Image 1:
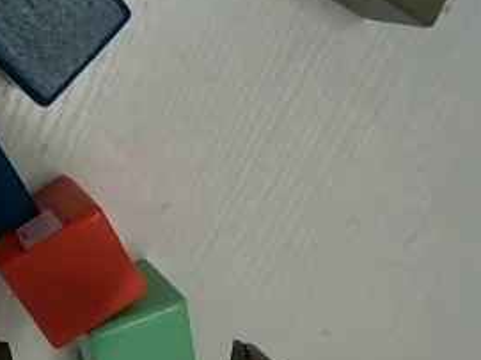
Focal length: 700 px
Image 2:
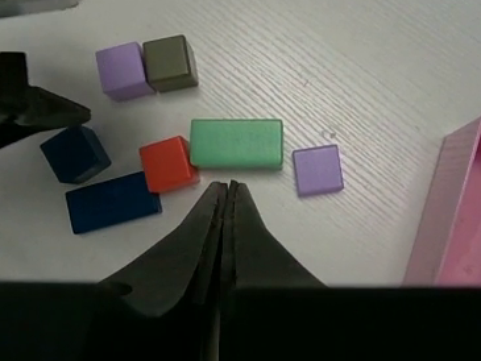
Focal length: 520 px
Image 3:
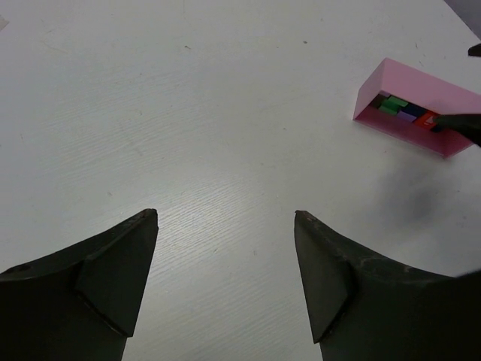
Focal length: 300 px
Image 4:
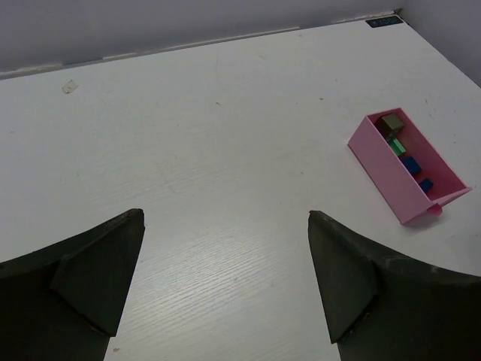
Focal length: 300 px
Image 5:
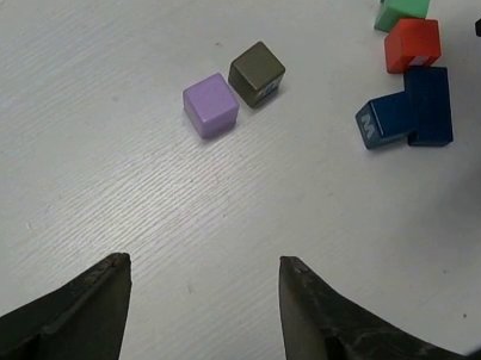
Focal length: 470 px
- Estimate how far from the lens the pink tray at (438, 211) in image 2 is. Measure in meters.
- Estimated at 0.309 metres.
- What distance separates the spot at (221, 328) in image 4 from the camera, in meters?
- Approximately 0.353 metres.
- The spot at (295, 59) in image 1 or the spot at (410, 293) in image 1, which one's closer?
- The spot at (295, 59) in image 1, it seems.
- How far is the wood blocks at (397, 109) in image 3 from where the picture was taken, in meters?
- Maybe 0.466 metres.
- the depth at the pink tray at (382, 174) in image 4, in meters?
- Depth: 0.465 metres.
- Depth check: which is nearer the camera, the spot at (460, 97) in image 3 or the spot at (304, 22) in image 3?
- The spot at (460, 97) in image 3 is nearer.
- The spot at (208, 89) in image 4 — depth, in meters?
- Approximately 0.554 metres.
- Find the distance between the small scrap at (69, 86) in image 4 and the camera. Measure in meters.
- About 0.518 metres.
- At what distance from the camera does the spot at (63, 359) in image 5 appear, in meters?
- Estimated at 0.086 metres.
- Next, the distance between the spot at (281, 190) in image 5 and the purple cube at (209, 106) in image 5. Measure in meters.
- Around 0.081 metres, point to point.
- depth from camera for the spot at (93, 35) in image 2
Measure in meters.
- Somewhere near 0.373 metres.
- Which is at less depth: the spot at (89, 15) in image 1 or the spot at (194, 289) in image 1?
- The spot at (89, 15) in image 1 is nearer the lens.
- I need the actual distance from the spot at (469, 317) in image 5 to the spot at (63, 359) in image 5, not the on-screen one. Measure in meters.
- Roughly 0.333 metres.
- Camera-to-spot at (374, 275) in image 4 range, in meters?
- Close to 0.077 metres.
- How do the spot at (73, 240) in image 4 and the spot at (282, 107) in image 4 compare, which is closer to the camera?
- The spot at (73, 240) in image 4 sits closer.
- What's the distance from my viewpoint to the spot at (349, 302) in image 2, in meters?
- Around 0.034 metres.
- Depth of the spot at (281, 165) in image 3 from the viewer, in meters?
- It's 0.413 metres away.
